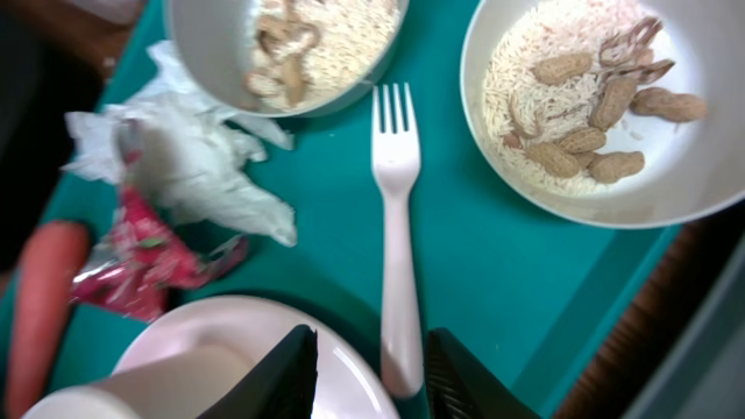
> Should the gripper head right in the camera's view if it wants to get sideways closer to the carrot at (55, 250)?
No.
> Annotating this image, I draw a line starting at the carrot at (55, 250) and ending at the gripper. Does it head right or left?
Right.
